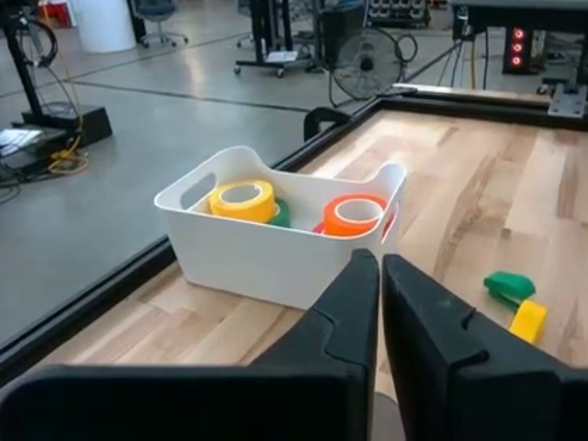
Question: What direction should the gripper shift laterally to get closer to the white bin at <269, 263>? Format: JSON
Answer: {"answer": "left"}

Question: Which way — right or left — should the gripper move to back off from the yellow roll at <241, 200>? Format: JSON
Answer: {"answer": "right"}

